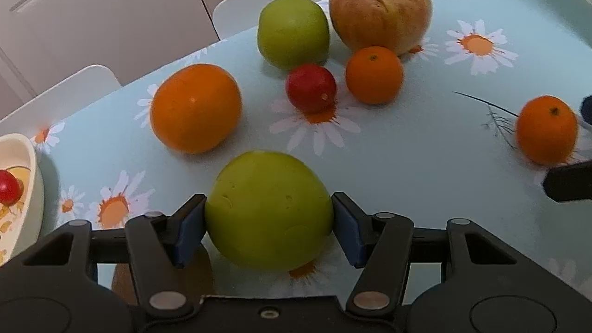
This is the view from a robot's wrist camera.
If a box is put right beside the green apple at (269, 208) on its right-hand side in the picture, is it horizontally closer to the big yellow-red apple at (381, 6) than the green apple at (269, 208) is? yes
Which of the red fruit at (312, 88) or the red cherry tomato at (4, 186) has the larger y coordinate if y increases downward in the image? the red cherry tomato
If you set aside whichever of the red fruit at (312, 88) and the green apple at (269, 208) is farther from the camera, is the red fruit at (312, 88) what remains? no
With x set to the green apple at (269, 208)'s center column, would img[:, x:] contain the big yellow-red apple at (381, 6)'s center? yes
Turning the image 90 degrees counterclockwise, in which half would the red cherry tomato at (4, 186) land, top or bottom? bottom
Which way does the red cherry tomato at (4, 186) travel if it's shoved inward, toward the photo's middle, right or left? right
